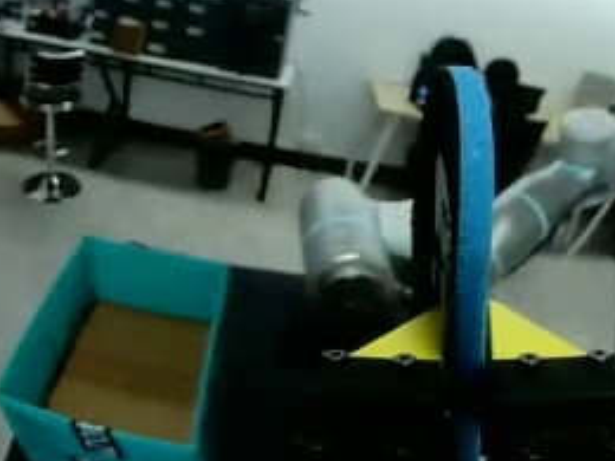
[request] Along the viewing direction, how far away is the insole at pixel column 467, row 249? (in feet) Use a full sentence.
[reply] The distance between the camera and the insole at pixel column 467, row 249 comes out to 0.3 ft.
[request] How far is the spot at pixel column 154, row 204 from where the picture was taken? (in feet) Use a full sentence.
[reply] From the viewpoint of this photo, the spot at pixel column 154, row 204 is 9.2 ft away.
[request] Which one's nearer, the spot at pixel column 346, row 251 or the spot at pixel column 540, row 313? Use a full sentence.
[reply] Of the spot at pixel column 346, row 251 and the spot at pixel column 540, row 313, the shallower in depth is the spot at pixel column 346, row 251.
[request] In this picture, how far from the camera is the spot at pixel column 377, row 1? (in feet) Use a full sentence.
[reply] The spot at pixel column 377, row 1 lies at roughly 9.7 ft from the camera.
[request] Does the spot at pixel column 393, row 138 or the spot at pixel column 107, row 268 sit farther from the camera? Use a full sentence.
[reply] Measured from the camera, the farther of the spot at pixel column 393, row 138 and the spot at pixel column 107, row 268 is the spot at pixel column 393, row 138.
